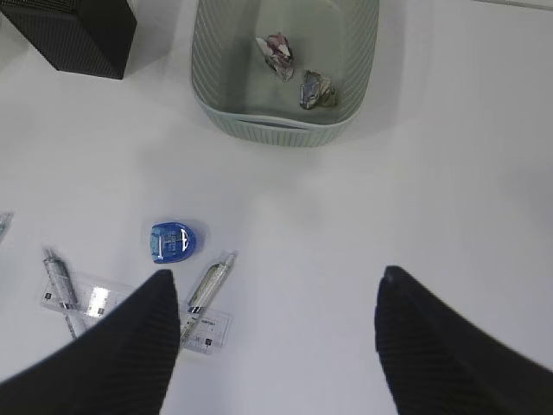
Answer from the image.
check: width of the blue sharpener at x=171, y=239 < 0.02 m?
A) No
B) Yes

A)

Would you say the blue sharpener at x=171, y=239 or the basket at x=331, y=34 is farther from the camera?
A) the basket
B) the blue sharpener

A)

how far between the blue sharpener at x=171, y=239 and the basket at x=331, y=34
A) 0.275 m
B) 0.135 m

A)

